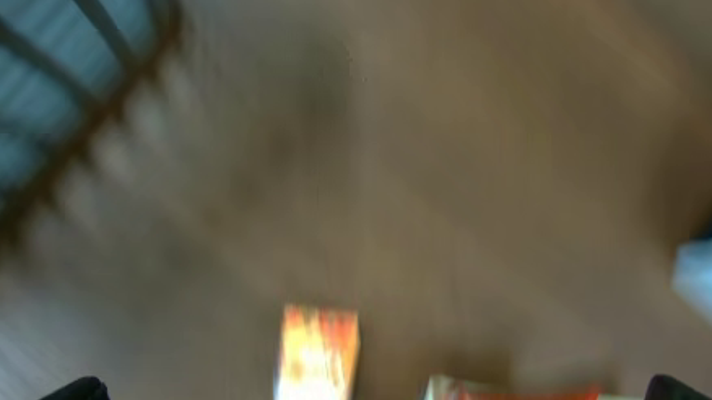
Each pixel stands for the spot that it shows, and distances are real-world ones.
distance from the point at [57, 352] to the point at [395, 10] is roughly 354 mm
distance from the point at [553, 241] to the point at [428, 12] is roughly 213 mm
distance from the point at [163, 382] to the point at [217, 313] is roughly 62 mm
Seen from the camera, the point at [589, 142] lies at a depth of 440 mm.
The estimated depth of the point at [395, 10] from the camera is 420 mm.
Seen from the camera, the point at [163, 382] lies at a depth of 380 mm.
